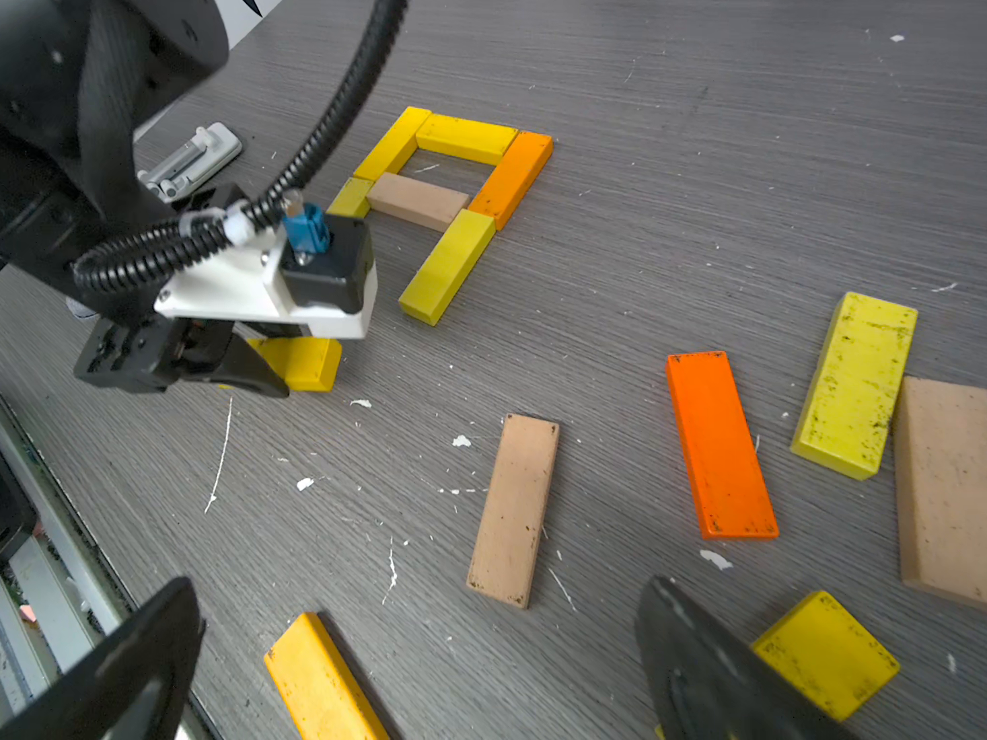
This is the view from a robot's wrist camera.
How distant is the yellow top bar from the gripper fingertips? About 36.5 cm from the yellow top bar.
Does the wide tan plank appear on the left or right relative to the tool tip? Looks like right.
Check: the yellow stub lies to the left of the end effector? Yes
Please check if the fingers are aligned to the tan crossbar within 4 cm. Yes
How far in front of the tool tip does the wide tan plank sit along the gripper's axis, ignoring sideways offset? About 8.2 cm.
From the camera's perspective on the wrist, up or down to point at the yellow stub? Head up to aim at the yellow stub.
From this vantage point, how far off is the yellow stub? Looks like 39.5 cm.
